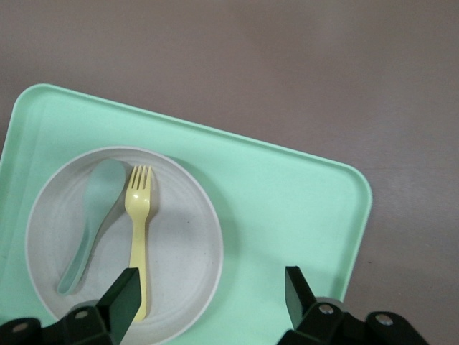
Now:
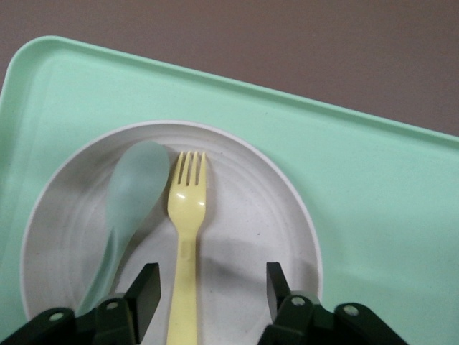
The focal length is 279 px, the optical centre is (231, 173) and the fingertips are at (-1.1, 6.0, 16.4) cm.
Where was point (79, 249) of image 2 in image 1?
[66, 232]
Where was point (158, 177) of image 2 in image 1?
[118, 184]
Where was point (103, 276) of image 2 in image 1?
[82, 252]
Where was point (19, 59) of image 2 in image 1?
[21, 99]
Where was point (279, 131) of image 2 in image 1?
[203, 151]
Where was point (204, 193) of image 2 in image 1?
[149, 194]
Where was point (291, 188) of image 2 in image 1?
[204, 195]
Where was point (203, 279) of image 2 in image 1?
[150, 252]
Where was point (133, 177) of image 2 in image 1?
[100, 183]
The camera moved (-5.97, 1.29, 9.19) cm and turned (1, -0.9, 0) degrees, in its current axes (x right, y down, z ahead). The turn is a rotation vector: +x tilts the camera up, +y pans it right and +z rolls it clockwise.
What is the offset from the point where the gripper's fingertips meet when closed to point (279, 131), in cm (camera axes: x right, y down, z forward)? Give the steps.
Same point in image 1: (203, 151)
Lens distortion: small
With the camera's turn undone = (203, 151) rotated by (-1, 0.9, 0) degrees = (207, 156)
Disparity in x = 207 - 279 = -72 px
Pixels from centre = 207 - 231 = -24 px
Depth = (focal length * move right - pixels from centre * move ahead) / disparity = (279 * (-5.97) - (-24) * 9.19) / (-72) = (-1665.63 - (-220.56)) / (-72) = -1445.07 / (-72) = 20.1 cm
Right of the camera = (x - centre x) * depth / focal length = (279 - 231) * 20.1 / 279 = 3.5 cm
Down from the camera = (y - centre y) * depth / focal length = (131 - 173) * 20.1 / 279 = -3.0 cm
From the fingertips = (right, down, depth) - fingertips = (3.5, -3.0, 20.1) - (-1.1, 6.0, 16.4) = (4.6, -9.0, 3.7) cm
Would closing now pinch that exact spot? no
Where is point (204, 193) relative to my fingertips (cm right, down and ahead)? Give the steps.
Same point in image 1: (149, 194)
Lens distortion: small
With the camera's turn undone = (149, 194) rotated by (-1, 0.9, 0) degrees = (154, 199)
Disparity in x = 154 - 204 = -50 px
Pixels from centre = 154 - 231 = -77 px
Depth = (focal length * move right - pixels from centre * move ahead) / disparity = (279 * (-5.97) - (-77) * 9.19) / (-50) = (-1665.63 - (-707.63)) / (-50) = -958 / (-50) = 19.2 cm
Right of the camera = (x - centre x) * depth / focal length = (204 - 231) * 19.2 / 279 = -1.9 cm
Down from the camera = (y - centre y) * depth / focal length = (193 - 173) * 19.2 / 279 = 1.4 cm
From the fingertips = (right, down, depth) - fingertips = (-1.9, 1.4, 19.2) - (-1.1, 6.0, 16.4) = (-0.8, -4.6, 2.8) cm
Would closing now pinch that exact spot? no
